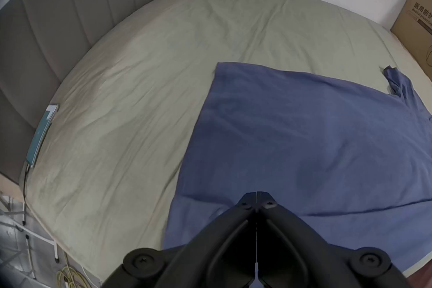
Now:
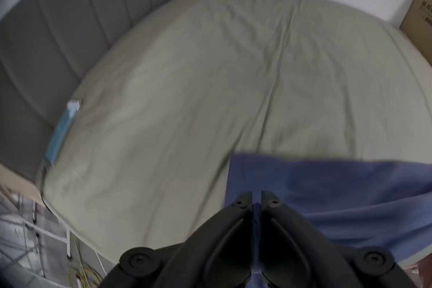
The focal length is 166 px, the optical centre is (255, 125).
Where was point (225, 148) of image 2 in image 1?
[177, 154]
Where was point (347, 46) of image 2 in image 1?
[329, 45]
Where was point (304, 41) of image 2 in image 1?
[280, 40]
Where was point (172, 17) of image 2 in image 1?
[152, 16]
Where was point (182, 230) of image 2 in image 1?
[134, 235]
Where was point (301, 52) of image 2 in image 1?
[274, 52]
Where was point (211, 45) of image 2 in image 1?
[181, 45]
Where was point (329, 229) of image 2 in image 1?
hidden
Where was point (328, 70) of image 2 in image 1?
[302, 71]
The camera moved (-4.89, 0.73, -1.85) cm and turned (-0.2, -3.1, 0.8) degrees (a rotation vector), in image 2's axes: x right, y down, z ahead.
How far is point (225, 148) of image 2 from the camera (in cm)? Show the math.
Same point in image 1: (177, 154)
Lens distortion: too large to triangulate
Estimated depth ≈ 22.5 cm
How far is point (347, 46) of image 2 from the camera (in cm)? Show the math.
Same point in image 1: (329, 45)
Lens distortion: too large to triangulate
Estimated depth ≈ 40.8 cm
